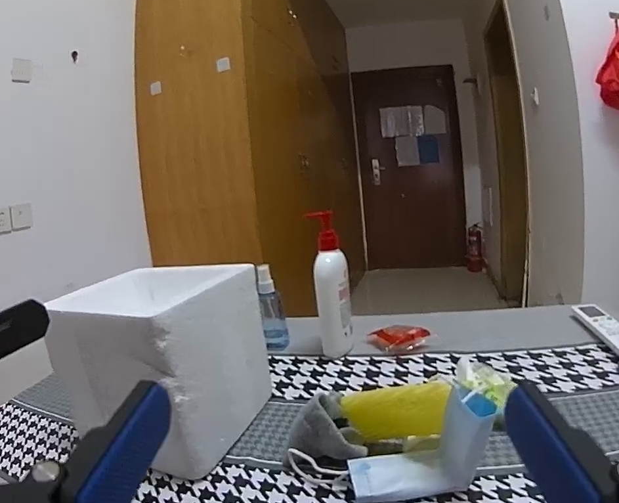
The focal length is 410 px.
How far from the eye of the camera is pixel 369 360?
20.72 inches

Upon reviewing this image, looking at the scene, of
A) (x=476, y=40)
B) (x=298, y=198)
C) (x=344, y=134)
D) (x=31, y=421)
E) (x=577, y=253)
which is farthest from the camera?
(x=344, y=134)

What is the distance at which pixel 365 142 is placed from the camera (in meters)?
3.96

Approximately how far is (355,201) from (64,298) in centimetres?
353.5

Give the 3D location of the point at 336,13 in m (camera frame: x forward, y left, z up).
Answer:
(3.347, -0.219, 2.268)

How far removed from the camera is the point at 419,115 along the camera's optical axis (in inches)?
147.76

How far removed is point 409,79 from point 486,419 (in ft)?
13.26

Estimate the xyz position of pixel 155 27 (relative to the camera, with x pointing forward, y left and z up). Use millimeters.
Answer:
(1620, 753, 1079)

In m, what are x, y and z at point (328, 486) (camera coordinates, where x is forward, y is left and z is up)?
(0.295, -0.013, -0.195)

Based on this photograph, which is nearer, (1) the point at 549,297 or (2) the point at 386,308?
(1) the point at 549,297

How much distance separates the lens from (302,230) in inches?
88.37

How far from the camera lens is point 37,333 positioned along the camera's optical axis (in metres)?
0.15

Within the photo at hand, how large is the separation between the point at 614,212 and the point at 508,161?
61.25 inches

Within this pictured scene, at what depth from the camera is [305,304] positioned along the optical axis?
2.20m

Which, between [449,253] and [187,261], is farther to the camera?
[449,253]

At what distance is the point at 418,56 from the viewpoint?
363.9 centimetres

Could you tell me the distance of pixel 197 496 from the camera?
0.957ft

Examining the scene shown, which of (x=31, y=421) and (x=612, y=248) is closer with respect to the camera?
(x=31, y=421)

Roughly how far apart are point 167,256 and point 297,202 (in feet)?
2.45

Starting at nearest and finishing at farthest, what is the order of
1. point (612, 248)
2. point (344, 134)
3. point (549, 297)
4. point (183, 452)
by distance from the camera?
point (183, 452)
point (612, 248)
point (549, 297)
point (344, 134)

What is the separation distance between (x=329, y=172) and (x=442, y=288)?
4.545 feet

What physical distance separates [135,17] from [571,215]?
86.08 inches

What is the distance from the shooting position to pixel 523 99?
72.13 inches
